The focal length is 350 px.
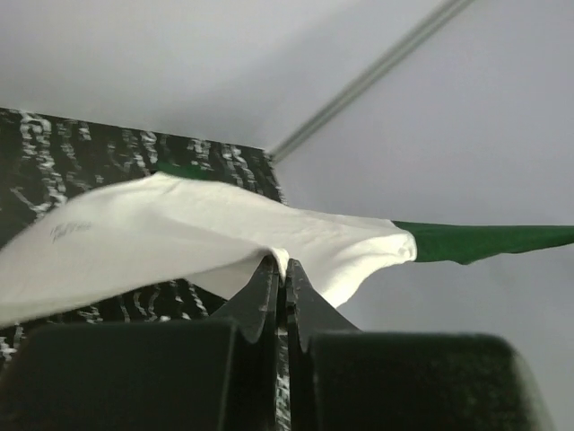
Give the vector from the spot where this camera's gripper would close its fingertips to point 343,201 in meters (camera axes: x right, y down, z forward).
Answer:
(0.154, -0.067, 0.826)

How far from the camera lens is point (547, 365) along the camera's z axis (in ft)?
2.291

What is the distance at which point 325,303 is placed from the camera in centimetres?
9.4

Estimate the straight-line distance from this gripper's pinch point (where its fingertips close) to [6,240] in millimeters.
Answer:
535

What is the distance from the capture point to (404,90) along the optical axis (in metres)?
0.853

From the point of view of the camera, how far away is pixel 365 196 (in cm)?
93.1

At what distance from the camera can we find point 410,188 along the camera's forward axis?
0.856 m

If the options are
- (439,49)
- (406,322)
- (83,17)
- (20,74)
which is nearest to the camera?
(83,17)

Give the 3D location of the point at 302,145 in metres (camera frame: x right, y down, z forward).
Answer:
(0.043, -0.221, 1.051)

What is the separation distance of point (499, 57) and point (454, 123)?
5.97 inches

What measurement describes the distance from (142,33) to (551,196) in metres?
0.807

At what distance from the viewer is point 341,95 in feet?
3.074

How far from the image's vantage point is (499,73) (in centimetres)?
72.9

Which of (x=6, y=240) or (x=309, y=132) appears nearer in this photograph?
(x=6, y=240)

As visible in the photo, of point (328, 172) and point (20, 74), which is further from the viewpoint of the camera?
point (328, 172)

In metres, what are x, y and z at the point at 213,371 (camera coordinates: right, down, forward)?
(-0.007, 0.015, 0.033)

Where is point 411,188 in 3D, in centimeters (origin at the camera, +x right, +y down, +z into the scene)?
(30.1, -7.5, 85.4)

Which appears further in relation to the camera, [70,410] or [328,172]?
[328,172]

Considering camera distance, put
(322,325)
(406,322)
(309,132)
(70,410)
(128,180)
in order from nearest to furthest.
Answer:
(70,410) → (322,325) → (128,180) → (406,322) → (309,132)

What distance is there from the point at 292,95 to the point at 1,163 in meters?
0.605

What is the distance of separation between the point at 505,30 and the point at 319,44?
15.12 inches

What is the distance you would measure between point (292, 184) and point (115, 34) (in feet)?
2.103

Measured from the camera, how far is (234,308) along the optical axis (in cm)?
8.8

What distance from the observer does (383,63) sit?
33.81 inches

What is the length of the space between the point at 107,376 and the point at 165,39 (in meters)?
0.658

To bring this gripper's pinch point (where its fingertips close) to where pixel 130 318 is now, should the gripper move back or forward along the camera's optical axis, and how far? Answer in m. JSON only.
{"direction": "forward", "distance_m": 0.419}

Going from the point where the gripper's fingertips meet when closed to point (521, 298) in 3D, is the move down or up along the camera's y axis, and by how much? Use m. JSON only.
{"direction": "down", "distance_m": 0.146}
